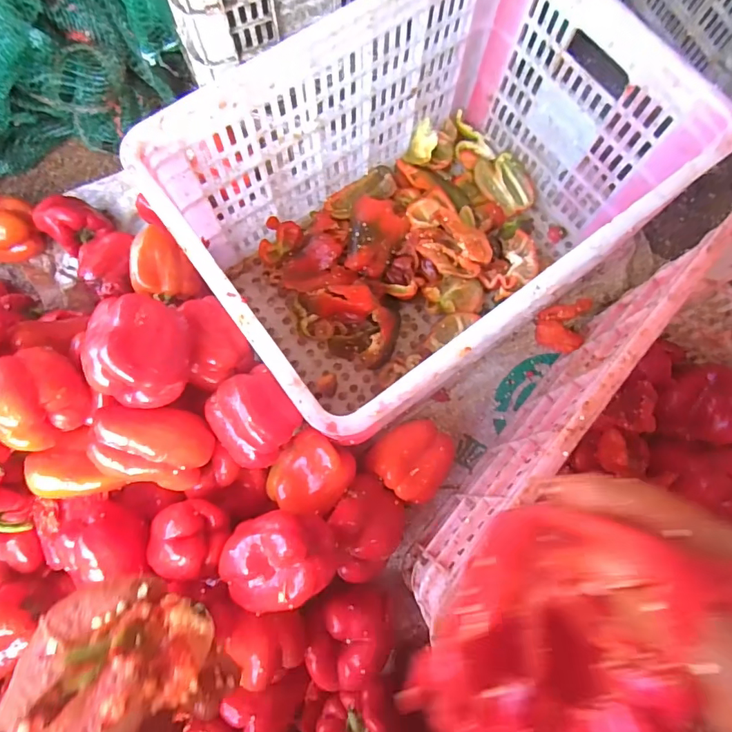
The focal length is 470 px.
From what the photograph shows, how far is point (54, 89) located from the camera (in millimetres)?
711

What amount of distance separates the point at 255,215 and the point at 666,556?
0.597m

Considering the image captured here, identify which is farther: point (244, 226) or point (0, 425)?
point (244, 226)

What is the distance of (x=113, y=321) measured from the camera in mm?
461

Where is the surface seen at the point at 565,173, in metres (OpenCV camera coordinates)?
(0.283, -0.273, 0.673)

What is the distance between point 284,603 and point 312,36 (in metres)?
0.568

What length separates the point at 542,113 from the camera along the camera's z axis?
64.6 cm

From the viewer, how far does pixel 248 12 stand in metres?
0.635

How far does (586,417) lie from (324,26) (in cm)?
45.3

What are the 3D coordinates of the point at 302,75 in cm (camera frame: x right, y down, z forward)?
(-6.9, -31.1, 50.7)

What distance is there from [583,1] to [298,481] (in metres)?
0.615

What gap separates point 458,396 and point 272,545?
0.337m

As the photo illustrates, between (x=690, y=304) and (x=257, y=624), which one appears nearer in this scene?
(x=257, y=624)

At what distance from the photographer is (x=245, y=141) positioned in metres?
0.528

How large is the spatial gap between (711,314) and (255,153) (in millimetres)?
587

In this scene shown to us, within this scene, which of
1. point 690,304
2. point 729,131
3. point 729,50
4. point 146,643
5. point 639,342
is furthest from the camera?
point 729,50

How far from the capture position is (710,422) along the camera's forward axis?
1.954 ft

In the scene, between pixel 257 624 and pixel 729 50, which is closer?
pixel 257 624

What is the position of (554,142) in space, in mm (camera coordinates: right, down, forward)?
(261, -310, 659)

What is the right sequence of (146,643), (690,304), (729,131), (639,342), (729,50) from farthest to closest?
(729,50)
(690,304)
(729,131)
(639,342)
(146,643)

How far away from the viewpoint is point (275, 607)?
480 millimetres

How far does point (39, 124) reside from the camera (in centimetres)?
75.1

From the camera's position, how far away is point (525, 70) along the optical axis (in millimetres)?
628
